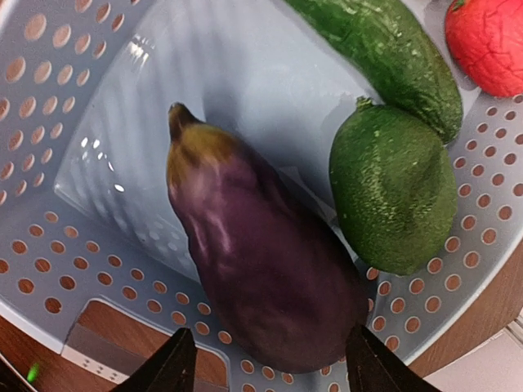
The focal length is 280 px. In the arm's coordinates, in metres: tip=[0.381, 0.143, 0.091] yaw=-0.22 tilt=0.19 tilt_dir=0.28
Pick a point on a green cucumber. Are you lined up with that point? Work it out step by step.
Green cucumber: pixel (377, 34)
Where the gripper would land: (264, 318)
Error right in the picture ≈ 0.055 m
Error up in the picture ≈ 0.114 m
Picture right, in the arm's axes = (cos(yaw), sin(yaw)) = (cos(-0.22), sin(-0.22)) = (0.976, -0.218)
Picture up, in the arm's axes = (-sin(yaw), cos(yaw)) = (0.218, 0.976)
Move = error right × picture right + error up × picture up = 0.055 × (0.976, -0.218) + 0.114 × (0.218, 0.976) = (0.079, 0.099) m
New position = tip + move = (0.381, 0.143) + (0.079, 0.099) = (0.460, 0.242) m
Length of the move = √(0.079² + 0.099²) = 0.127 m
Lined up (within 0.02 m)? 0.127 ≥ 0.02, so no
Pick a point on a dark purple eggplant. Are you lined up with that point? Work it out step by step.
Dark purple eggplant: pixel (283, 287)
Where the gripper would land: (264, 318)
Error right in the picture ≈ 0.008 m
Error up in the picture ≈ 0.014 m
Picture right, in the arm's axes = (cos(yaw), sin(yaw)) = (cos(-0.22), sin(-0.22)) = (0.976, -0.218)
Picture up, in the arm's axes = (-sin(yaw), cos(yaw)) = (0.218, 0.976)
Move = error right × picture right + error up × picture up = 0.008 × (0.976, -0.218) + 0.014 × (0.218, 0.976) = (0.011, 0.012) m
New position = tip + move = (0.381, 0.143) + (0.011, 0.012) = (0.392, 0.155) m
Length of the move = √(0.011² + 0.012²) = 0.016 m
Lined up (within 0.02 m)? 0.016 < 0.02, so yes
